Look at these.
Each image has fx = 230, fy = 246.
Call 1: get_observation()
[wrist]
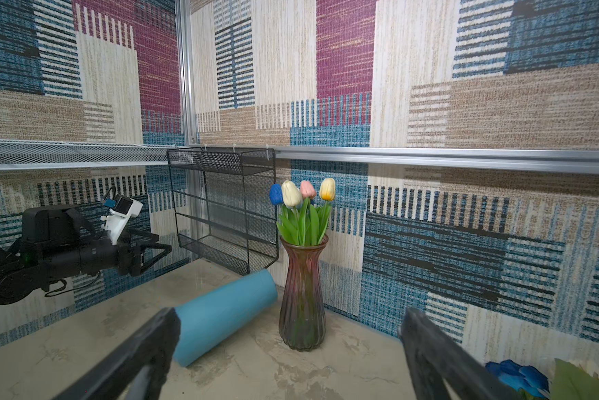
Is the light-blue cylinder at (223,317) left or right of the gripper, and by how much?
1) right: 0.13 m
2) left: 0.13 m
2
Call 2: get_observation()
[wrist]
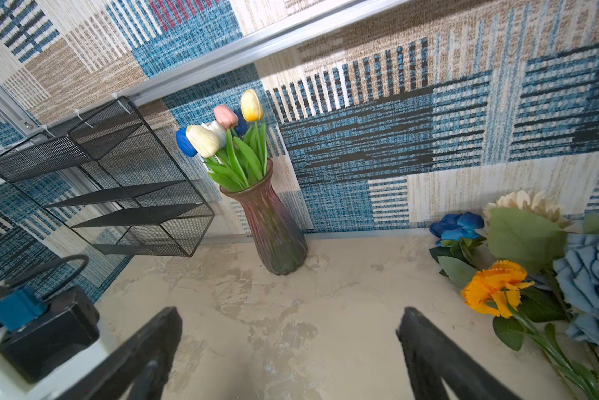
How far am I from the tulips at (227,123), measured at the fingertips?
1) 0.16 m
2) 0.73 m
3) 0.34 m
3
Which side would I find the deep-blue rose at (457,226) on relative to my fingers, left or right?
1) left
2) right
2
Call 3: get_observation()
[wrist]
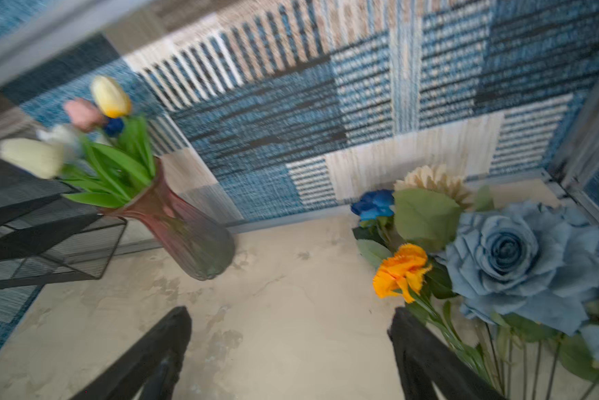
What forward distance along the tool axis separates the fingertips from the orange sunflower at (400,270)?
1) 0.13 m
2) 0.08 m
1
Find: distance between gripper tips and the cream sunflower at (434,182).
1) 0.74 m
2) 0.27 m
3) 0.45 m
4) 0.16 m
2
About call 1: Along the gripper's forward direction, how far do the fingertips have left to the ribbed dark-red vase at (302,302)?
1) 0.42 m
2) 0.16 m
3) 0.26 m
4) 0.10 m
3
